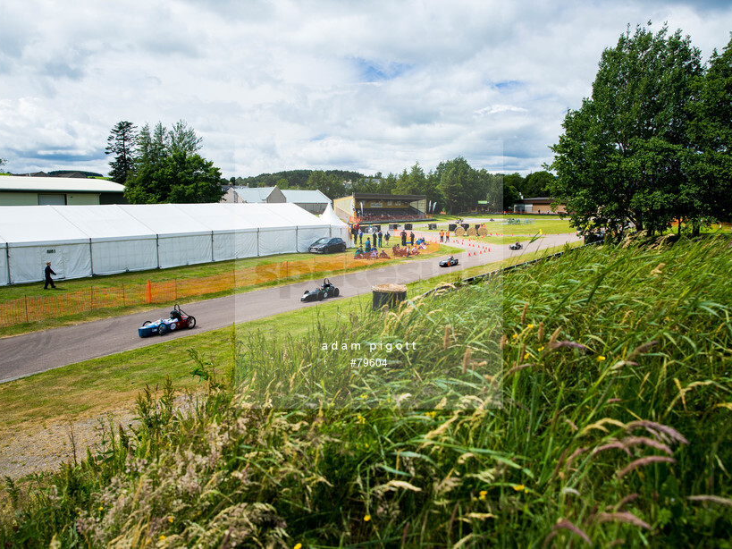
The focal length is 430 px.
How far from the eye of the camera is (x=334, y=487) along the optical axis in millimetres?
2353

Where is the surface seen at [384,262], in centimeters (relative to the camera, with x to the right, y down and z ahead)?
(37, -24, 847)

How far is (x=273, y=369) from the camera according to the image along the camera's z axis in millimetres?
3417

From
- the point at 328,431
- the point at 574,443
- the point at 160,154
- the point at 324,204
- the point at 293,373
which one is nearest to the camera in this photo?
the point at 574,443

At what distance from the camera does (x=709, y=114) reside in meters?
20.6

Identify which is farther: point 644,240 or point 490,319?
point 644,240

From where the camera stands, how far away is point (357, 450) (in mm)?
2387

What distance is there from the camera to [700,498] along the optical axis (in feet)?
4.78

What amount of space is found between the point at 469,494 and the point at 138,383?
9034mm

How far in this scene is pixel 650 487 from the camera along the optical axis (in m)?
1.84

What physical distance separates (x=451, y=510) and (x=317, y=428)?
896mm

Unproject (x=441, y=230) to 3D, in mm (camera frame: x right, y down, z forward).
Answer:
(2184, -1272, 12414)

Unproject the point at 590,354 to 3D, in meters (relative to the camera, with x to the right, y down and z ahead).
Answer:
(1.65, 0.59, 3.18)

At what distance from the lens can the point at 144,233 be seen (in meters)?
23.0

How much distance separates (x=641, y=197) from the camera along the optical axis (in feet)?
67.3

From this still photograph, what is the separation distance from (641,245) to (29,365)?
548 inches

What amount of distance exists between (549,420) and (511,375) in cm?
36

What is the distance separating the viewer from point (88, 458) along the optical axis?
3.93 m

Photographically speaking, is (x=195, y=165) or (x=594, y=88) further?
(x=195, y=165)

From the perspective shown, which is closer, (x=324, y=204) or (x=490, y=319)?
(x=490, y=319)

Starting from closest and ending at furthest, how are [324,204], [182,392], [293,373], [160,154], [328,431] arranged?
1. [328,431]
2. [293,373]
3. [324,204]
4. [182,392]
5. [160,154]

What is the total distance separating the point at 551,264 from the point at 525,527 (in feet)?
14.2

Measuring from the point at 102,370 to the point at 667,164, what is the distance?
24.8 meters
